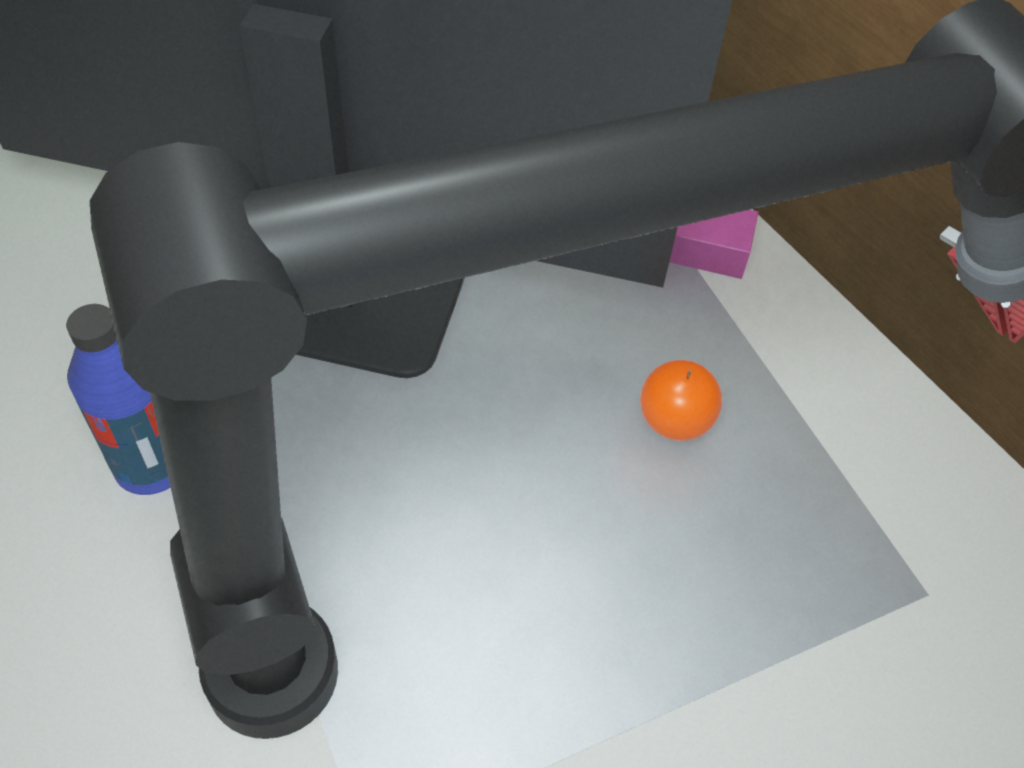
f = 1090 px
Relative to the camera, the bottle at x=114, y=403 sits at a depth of 72.5 cm.
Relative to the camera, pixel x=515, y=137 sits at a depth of 76.4 cm.
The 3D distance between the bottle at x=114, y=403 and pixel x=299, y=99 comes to 24.2 cm.
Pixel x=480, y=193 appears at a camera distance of 43.3 cm.
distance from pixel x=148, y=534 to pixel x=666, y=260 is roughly 43.8 cm
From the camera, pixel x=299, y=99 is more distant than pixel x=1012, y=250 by 11.9 cm.
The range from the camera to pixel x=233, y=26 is 74.5 cm.
